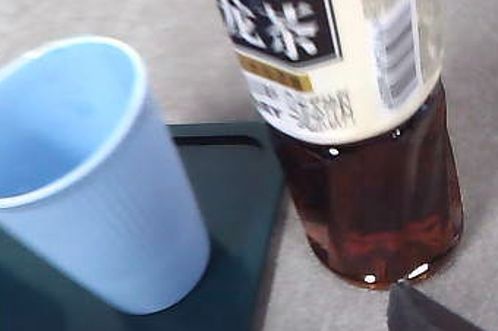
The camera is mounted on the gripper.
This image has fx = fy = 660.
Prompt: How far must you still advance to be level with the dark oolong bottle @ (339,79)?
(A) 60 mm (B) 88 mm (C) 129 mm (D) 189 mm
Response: A

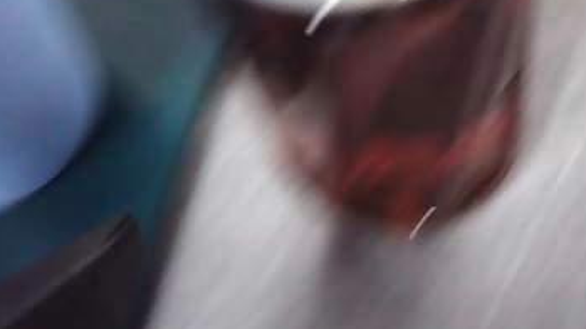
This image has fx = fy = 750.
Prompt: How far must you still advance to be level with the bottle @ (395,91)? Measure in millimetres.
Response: 11 mm.

